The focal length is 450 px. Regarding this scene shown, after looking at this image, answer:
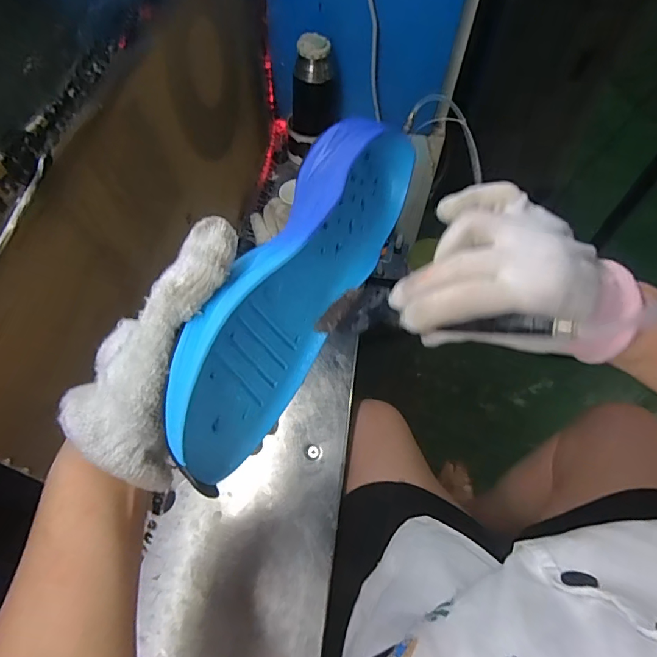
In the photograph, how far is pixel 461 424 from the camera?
1.192 m

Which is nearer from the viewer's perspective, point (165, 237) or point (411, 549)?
point (411, 549)

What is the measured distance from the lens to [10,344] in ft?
0.948

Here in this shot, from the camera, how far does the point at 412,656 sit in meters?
0.232

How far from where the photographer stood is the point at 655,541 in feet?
0.814

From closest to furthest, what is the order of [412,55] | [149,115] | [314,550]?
[149,115] → [314,550] → [412,55]

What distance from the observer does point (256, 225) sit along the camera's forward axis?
67.4cm

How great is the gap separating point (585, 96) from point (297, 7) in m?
1.275

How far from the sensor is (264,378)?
0.284m

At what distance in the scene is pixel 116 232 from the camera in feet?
1.189

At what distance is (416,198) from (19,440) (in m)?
0.832

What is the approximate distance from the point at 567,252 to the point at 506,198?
4.8 centimetres

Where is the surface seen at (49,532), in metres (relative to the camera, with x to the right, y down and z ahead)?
(-0.134, 0.099, 0.216)

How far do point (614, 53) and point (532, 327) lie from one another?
172.0 cm

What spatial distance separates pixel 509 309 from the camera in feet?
0.774

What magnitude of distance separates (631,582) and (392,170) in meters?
0.282

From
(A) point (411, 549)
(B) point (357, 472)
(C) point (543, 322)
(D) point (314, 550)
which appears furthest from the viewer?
(B) point (357, 472)

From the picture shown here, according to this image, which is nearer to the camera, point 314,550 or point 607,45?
point 314,550

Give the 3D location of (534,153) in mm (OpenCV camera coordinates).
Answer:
(791, -672, 1719)

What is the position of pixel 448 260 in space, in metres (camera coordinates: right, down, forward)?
(0.069, -0.039, 0.258)

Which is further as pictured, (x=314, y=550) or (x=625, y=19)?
(x=625, y=19)

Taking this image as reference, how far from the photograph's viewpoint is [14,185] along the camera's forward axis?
0.269 meters

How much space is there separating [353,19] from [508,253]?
0.621 m
